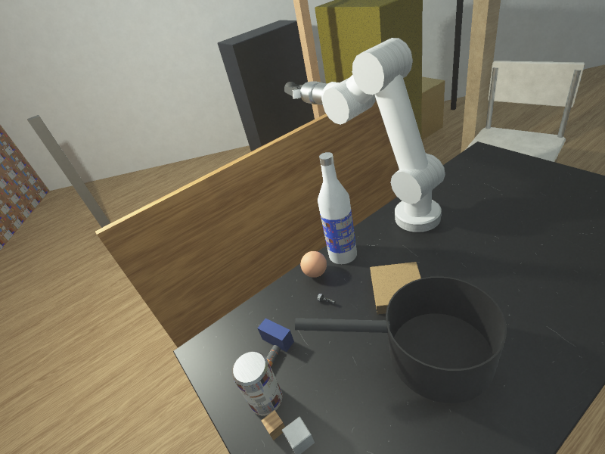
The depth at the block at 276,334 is 785 millimeters.
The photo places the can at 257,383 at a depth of 629 millimeters.
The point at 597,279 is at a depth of 788 millimeters.
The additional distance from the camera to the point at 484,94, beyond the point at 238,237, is 864 millimeters.
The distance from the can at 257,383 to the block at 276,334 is 162 millimeters.
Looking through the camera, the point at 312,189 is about 1400 millimeters away.
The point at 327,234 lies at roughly 921 millimeters from the camera.
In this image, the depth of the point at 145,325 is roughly 2180 millimeters.
